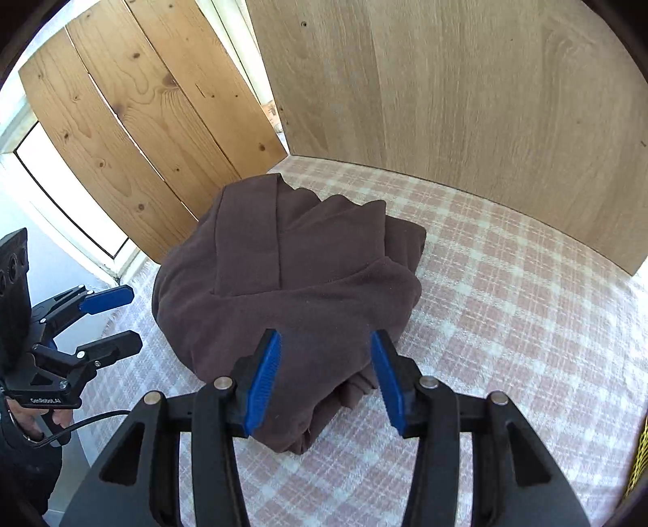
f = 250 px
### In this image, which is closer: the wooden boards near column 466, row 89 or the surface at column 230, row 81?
wooden boards near column 466, row 89

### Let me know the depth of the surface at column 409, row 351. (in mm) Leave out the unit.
179

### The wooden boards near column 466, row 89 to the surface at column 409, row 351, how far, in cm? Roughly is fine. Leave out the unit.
25

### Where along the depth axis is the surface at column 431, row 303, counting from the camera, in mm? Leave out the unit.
195

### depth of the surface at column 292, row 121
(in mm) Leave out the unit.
327

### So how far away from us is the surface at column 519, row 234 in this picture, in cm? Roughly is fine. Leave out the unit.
20

